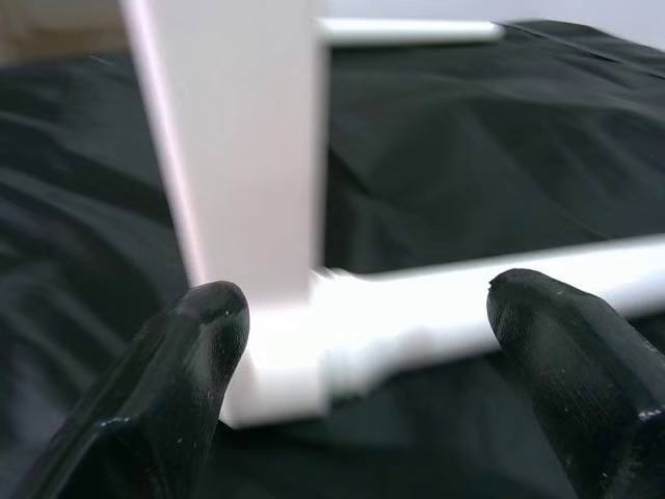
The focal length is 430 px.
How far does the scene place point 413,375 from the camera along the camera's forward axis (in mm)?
156

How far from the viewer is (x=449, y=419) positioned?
0.144 metres

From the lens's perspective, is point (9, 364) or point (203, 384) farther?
point (9, 364)

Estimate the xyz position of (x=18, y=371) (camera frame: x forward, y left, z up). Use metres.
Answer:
(0.157, 0.119, -0.046)

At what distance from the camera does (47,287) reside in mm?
187

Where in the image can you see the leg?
[436,312]

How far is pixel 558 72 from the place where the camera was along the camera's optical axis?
0.431 meters

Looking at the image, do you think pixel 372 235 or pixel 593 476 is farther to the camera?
pixel 372 235

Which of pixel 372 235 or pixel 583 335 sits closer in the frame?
pixel 583 335

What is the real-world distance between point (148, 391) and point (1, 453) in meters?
0.118

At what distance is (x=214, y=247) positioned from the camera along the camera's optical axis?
11.0cm

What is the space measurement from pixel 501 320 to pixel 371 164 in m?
0.198

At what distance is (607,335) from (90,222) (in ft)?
0.767

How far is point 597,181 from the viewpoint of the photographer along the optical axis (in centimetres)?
28.1

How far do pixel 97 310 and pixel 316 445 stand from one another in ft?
0.363

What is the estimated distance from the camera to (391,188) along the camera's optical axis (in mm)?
261

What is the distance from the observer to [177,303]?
81 millimetres

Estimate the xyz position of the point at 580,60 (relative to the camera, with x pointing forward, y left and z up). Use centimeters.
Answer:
(45.9, -26.7, 20.7)
